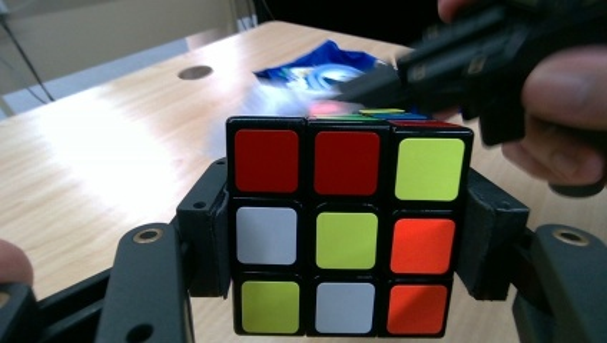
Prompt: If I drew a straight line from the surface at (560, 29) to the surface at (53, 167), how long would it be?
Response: 37.9 centimetres.

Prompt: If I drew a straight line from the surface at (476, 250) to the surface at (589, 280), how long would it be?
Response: 2.3 centimetres.

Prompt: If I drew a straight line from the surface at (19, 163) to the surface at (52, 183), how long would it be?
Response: 6.2 centimetres.

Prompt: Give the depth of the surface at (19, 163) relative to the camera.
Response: 30.2 centimetres.

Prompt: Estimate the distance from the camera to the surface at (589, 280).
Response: 5.4 centimetres.

